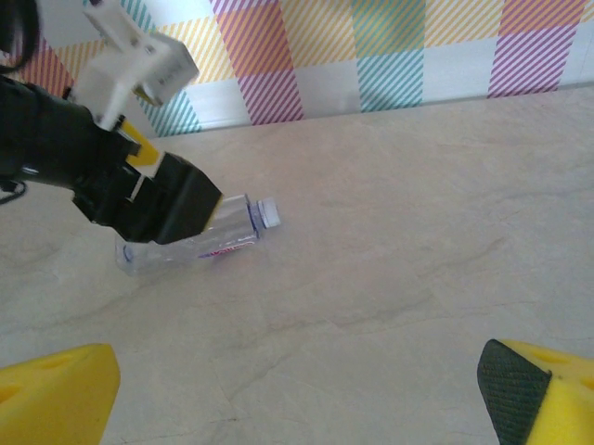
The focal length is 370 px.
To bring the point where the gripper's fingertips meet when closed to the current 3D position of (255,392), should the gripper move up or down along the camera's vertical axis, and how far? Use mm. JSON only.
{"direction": "down", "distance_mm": 108}

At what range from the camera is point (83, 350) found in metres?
0.08

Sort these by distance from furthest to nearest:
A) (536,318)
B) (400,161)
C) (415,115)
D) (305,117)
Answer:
(305,117)
(415,115)
(400,161)
(536,318)

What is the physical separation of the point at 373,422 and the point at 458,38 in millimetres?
454

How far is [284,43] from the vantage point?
0.49m

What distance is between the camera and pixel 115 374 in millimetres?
93

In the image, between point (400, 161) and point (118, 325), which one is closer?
point (118, 325)

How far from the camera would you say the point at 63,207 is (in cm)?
55.1

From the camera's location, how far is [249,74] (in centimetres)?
52.9

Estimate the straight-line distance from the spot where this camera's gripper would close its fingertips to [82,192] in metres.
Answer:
0.21

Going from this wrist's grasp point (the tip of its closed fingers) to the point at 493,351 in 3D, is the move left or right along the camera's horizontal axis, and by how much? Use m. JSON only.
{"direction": "right", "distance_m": 0.047}

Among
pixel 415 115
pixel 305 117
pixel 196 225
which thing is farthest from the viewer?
pixel 305 117

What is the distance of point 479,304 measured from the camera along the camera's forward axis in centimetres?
31.5

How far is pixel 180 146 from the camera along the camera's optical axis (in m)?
0.59

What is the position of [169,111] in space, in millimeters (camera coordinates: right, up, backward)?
(-202, 184, -595)

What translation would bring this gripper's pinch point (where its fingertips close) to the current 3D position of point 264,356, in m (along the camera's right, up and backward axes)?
(-0.027, -0.084, -0.235)

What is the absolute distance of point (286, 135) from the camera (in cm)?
54.5

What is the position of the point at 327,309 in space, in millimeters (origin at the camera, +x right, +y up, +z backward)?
(33, -81, -345)

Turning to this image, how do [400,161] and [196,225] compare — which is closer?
[196,225]

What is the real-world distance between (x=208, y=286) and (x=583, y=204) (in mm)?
390

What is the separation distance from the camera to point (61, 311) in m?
0.41

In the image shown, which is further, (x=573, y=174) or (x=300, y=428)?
(x=573, y=174)

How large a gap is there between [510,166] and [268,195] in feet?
0.94

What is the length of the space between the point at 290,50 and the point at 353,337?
0.39 meters

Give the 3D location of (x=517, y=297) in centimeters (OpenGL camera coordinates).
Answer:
(19.4, -6.3, -31.2)

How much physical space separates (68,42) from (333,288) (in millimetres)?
519

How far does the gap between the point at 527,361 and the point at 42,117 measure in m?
0.25
